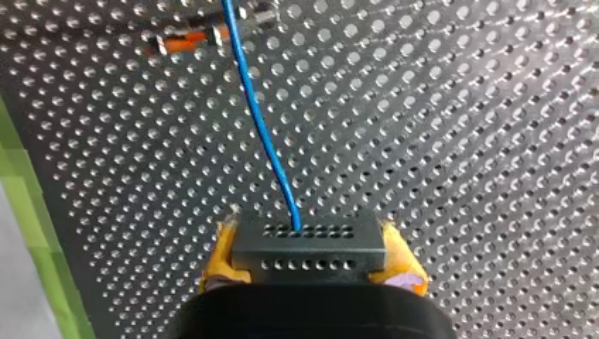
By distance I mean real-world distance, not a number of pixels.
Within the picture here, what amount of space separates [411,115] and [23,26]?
32.7 cm

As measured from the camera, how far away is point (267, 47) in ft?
1.089

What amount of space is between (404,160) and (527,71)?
0.362 ft

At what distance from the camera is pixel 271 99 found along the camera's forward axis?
348mm

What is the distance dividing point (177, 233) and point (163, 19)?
0.646ft

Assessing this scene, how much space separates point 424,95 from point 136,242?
0.307m

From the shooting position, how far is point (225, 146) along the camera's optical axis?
1.234 feet

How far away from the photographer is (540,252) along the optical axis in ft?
1.224

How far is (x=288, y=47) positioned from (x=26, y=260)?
37.0cm

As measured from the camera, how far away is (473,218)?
1.209 feet

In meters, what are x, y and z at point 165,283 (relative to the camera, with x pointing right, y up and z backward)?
(-0.142, -0.107, -0.448)

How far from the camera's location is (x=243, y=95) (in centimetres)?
35.2

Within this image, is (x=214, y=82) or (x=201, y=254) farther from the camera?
(x=201, y=254)

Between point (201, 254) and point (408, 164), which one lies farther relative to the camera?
point (201, 254)

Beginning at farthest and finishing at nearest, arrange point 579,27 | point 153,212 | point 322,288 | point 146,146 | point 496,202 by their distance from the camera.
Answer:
point 153,212 → point 146,146 → point 496,202 → point 579,27 → point 322,288

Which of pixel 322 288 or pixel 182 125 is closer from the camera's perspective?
pixel 322 288

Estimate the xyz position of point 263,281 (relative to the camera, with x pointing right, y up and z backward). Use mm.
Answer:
(-10, -28, -117)

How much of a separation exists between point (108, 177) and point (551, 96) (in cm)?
38.3

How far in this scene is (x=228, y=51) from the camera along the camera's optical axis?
34.0cm

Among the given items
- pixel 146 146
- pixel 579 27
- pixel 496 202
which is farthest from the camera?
pixel 146 146

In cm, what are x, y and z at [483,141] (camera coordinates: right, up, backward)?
(14.5, 3.1, -34.0)

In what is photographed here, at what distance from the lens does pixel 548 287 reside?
0.391 meters

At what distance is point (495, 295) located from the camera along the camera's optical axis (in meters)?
0.398
